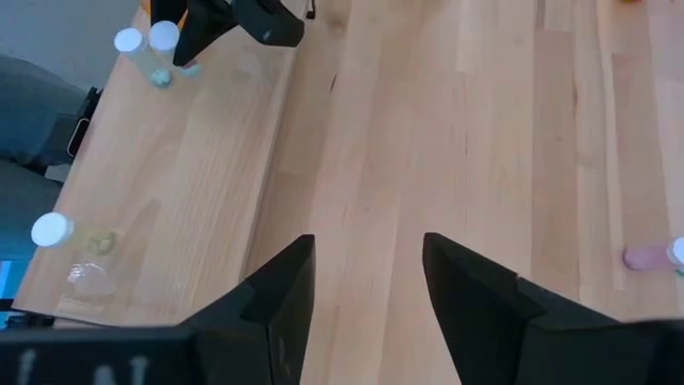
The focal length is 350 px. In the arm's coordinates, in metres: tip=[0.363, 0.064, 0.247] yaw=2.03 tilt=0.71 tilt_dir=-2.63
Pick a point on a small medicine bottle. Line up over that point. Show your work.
Small medicine bottle: pixel (65, 234)
Where the gripper would land: (363, 296)
Error right in the image ~ -0.234 m
Error up in the image ~ 0.040 m
Image right, in the arm's axes = (cos(yaw), sin(yaw)) = (cos(2.03), sin(2.03)) = (-0.443, 0.896)
Image up, in the arm's axes = (-sin(yaw), cos(yaw)) = (-0.896, -0.443)
Move = error right * image right + error up * image up = -0.234 * (-0.443, 0.896) + 0.040 * (-0.896, -0.443) = (0.068, -0.227) m
New position = tip + move = (0.363, 0.064) + (0.068, -0.227) = (0.431, -0.163) m
Distance to move = sqrt(0.068**2 + (-0.227)**2) = 0.237 m
Lined up before moving (within 0.02 m)? 0.237 >= 0.02, so no
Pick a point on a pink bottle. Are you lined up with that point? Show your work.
Pink bottle: pixel (656, 257)
Where the gripper would land: (363, 296)
Error right in the image ~ 0.270 m
Error up in the image ~ 0.032 m
Image right, in the arm's axes = (cos(yaw), sin(yaw)) = (cos(2.03), sin(2.03)) = (-0.443, 0.896)
Image up, in the arm's axes = (-sin(yaw), cos(yaw)) = (-0.896, -0.443)
Move = error right * image right + error up * image up = 0.270 * (-0.443, 0.896) + 0.032 * (-0.896, -0.443) = (-0.148, 0.228) m
New position = tip + move = (0.363, 0.064) + (-0.148, 0.228) = (0.215, 0.292) m
Distance to move = sqrt((-0.148)**2 + 0.228**2) = 0.272 m
Lined up (within 0.02 m)? 0.272 >= 0.02, so no
